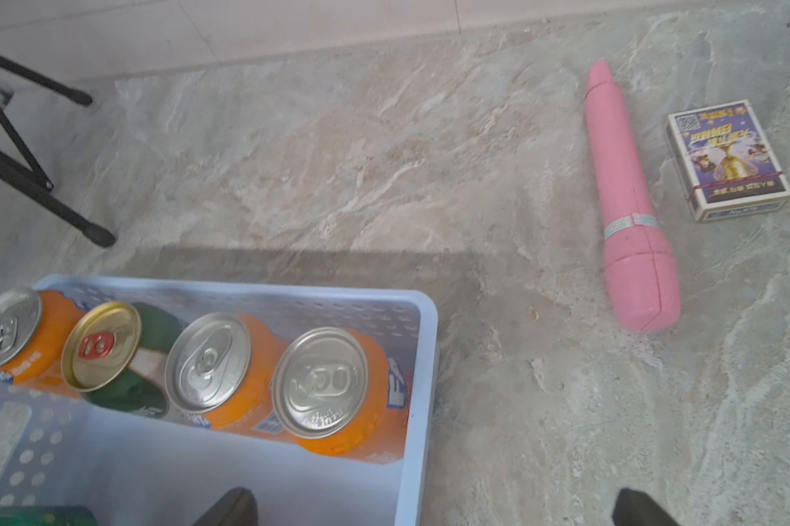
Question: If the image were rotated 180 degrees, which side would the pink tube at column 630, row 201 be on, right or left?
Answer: left

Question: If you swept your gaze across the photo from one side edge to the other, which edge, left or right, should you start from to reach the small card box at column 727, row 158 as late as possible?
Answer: left

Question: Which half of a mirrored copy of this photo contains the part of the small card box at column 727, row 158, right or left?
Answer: left

